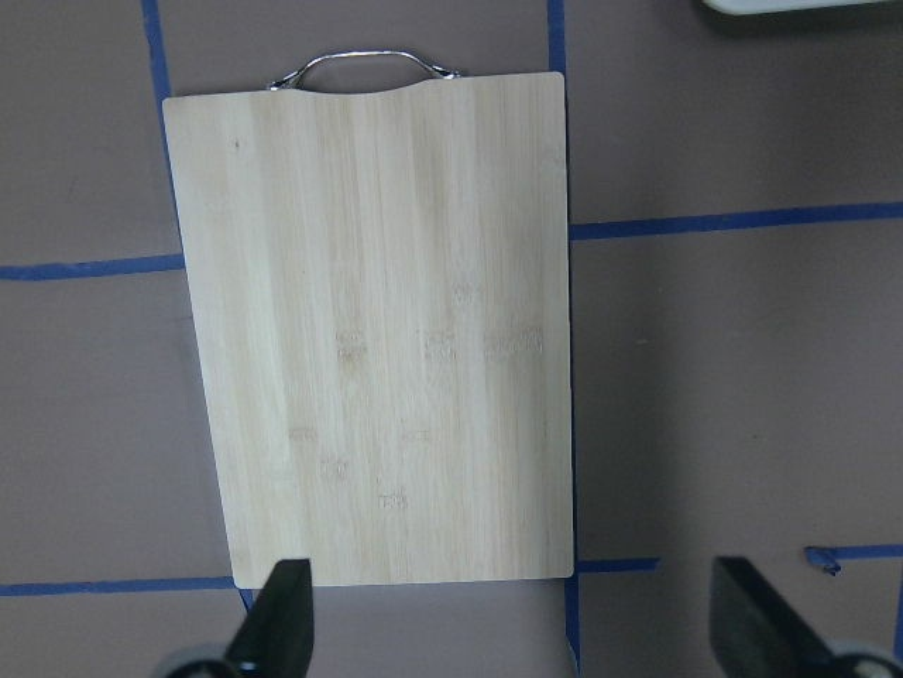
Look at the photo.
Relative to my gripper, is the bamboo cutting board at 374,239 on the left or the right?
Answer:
I'd say left.
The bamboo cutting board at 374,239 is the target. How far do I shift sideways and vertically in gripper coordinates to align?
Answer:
It's 6.2 centimetres to the left and 9.4 centimetres up.
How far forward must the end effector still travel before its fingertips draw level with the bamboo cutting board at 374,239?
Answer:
The bamboo cutting board at 374,239 is 25.3 centimetres ahead.
